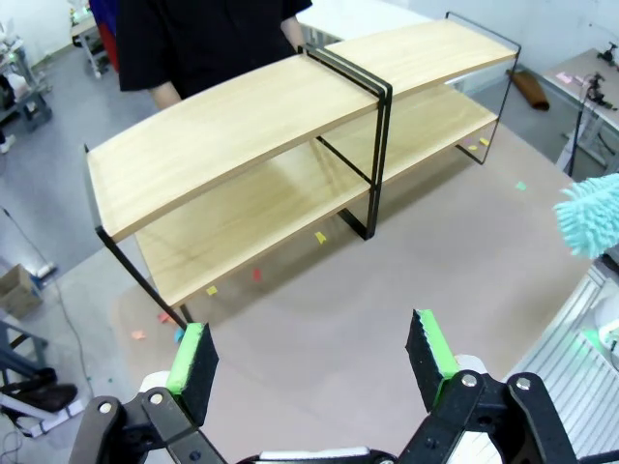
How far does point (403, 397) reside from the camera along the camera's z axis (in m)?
0.55

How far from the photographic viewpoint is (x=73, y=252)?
1761mm

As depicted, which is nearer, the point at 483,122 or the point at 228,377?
the point at 228,377

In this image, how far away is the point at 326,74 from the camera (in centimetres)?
50.7

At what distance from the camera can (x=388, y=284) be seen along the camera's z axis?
0.68m

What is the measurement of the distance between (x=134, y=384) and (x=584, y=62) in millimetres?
2606

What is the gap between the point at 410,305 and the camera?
648 mm

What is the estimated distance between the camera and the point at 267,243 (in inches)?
21.78

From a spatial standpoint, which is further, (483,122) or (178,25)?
(483,122)

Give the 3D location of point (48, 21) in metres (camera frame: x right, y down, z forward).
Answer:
(-3.515, -2.903, 3.101)

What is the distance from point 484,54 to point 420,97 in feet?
0.74

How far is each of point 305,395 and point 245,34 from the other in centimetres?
74.8

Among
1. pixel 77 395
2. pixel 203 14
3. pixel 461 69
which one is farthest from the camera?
pixel 77 395

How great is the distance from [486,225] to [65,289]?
2.01 m

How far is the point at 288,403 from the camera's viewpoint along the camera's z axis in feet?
1.82

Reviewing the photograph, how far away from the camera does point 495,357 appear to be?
571 millimetres

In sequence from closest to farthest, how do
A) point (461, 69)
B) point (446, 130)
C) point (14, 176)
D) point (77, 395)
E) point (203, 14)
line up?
point (461, 69), point (203, 14), point (446, 130), point (77, 395), point (14, 176)

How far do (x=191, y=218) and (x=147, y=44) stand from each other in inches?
14.93

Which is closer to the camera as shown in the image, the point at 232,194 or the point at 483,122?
the point at 232,194

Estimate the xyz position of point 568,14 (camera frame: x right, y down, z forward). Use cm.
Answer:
(216.5, -187.0, 190.6)

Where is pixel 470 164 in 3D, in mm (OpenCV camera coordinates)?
(427, -192, 855)

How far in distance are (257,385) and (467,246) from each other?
1.695ft

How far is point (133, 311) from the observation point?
26.42 inches
